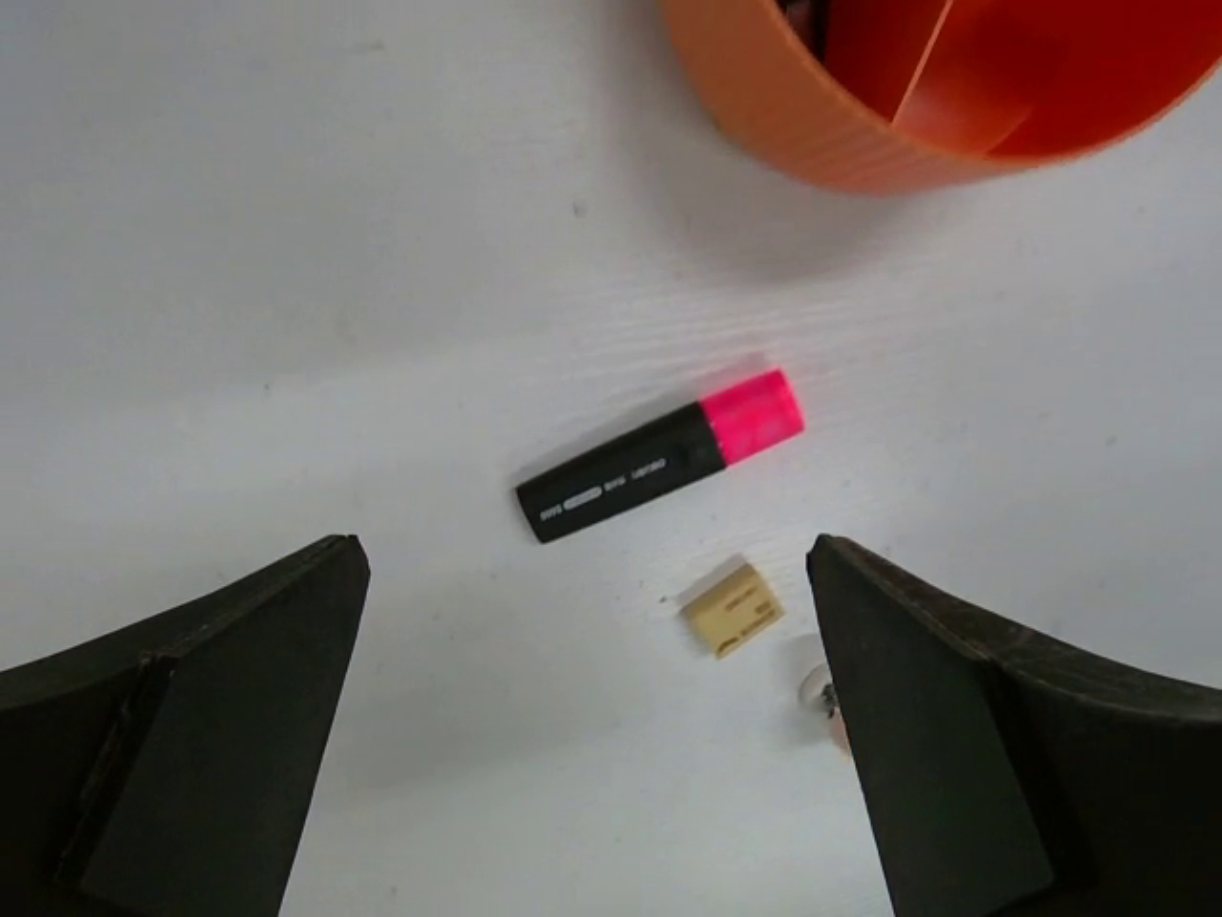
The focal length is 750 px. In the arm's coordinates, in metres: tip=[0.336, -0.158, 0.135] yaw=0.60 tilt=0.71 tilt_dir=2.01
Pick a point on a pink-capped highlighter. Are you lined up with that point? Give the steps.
Pink-capped highlighter: pixel (659, 455)
Spot straight below the gripper: (552, 450)
Error right in the picture ≈ 0.037 m
Error up in the picture ≈ 0.000 m
Picture right, in the arm's axes = (cos(yaw), sin(yaw)) = (cos(0.60), sin(0.60)) = (0.825, 0.565)
Picture up, in the arm's axes = (-sin(yaw), cos(yaw)) = (-0.565, 0.825)
Move = error right · picture right + error up · picture up = 0.037 · (0.825, 0.565) + 0.000 · (-0.565, 0.825) = (0.031, 0.021) m
Target = tip + move = (0.336, -0.158) + (0.031, 0.021) = (0.367, -0.137) m
Length of the move = √(0.031² + 0.021²) = 0.037 m
Lined up (within 0.02 m)? 0.037 ≥ 0.02, so no
